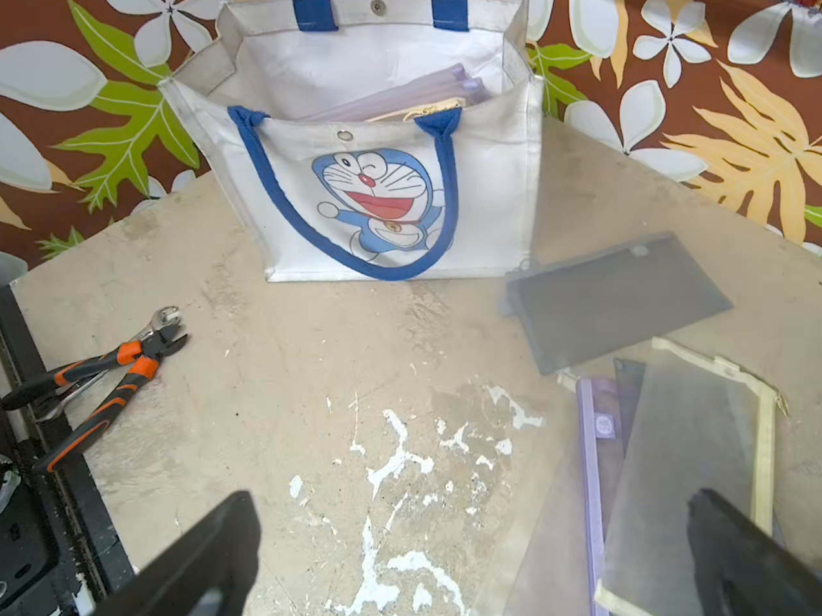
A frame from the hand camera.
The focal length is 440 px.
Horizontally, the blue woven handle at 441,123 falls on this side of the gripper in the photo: left
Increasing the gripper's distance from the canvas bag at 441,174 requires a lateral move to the right.
